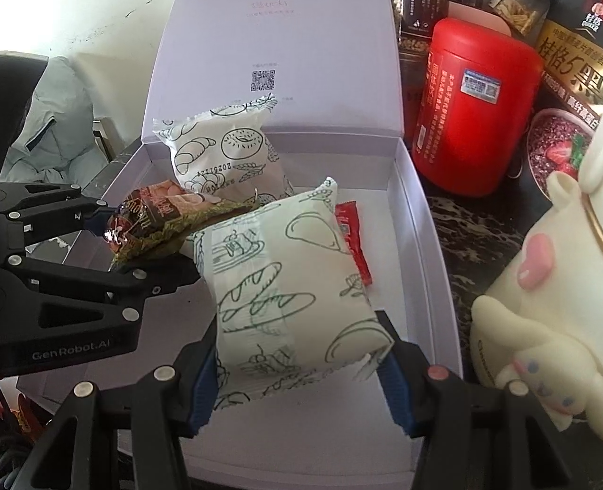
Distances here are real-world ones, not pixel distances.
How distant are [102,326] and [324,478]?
129 mm

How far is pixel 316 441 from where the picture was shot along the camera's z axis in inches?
5.08

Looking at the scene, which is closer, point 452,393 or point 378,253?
point 452,393

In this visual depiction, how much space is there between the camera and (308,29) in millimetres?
198

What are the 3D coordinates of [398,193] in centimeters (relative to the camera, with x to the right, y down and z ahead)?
(7.3, -3.8, 20.7)

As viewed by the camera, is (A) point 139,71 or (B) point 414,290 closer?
(B) point 414,290

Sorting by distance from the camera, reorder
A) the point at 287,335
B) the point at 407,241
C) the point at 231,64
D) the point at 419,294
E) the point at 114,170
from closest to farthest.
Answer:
the point at 287,335
the point at 419,294
the point at 407,241
the point at 231,64
the point at 114,170

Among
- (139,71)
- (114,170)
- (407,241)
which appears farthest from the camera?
(139,71)

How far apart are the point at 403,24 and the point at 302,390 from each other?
300mm

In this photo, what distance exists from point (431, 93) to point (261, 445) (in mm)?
279

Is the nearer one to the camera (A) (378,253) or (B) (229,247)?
(B) (229,247)

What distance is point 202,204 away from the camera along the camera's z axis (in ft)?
0.470

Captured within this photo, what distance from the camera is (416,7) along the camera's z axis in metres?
0.177

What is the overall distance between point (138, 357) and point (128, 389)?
11.0cm

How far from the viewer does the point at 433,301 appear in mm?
135

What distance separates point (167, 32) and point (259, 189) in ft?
0.674

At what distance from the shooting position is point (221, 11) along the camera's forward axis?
0.204m

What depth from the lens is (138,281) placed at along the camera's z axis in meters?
0.114

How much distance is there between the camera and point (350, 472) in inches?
4.58

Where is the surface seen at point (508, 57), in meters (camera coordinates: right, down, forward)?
(0.149, -0.133, 0.134)

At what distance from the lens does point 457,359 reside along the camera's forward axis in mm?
102

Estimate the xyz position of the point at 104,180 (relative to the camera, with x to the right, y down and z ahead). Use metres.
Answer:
(-0.241, -0.079, 0.290)

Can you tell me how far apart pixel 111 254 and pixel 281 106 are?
6.87 inches
